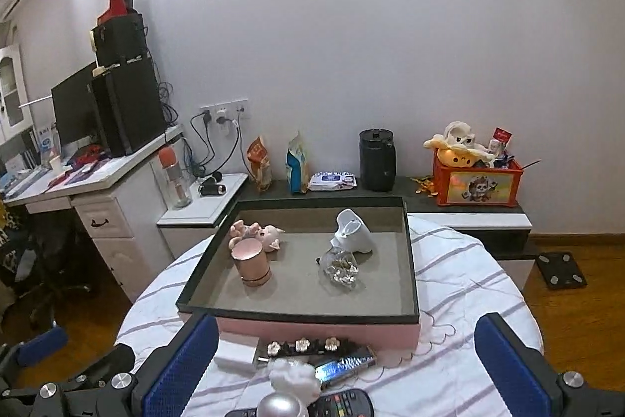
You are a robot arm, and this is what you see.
For the copper cup to reach the remote, which depth direction relative to the camera is needed: farther or closer?
closer
To bring the remote over to the copper cup, does the robot need to move it down or up in the image?
up
